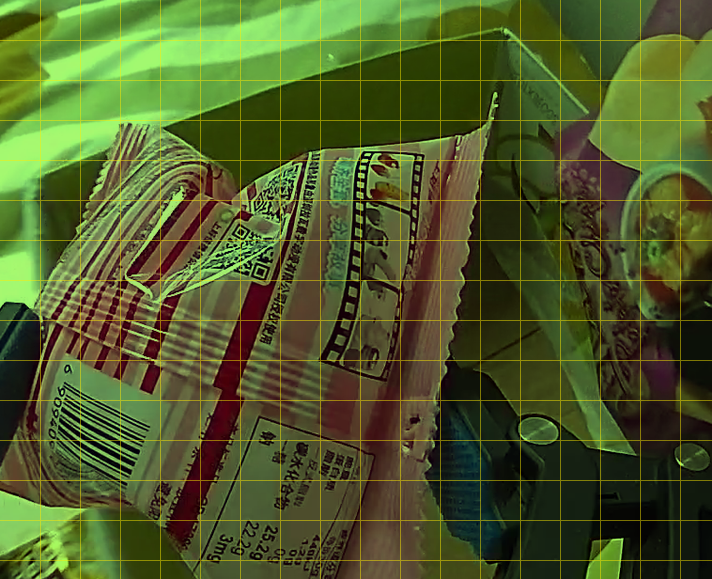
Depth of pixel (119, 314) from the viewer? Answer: Close to 0.094 m.
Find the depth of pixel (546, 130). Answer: Its depth is about 0.282 m.
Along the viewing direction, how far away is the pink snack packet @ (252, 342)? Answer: Somewhere near 0.092 m.
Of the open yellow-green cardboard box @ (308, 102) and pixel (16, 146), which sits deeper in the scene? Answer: Pixel (16, 146) is the more distant one.
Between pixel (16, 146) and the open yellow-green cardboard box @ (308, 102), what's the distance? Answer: Approximately 0.446 m.
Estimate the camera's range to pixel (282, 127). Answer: 0.264 m from the camera.
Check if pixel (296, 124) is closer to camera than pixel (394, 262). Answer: no
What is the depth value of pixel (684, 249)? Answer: Around 0.115 m.
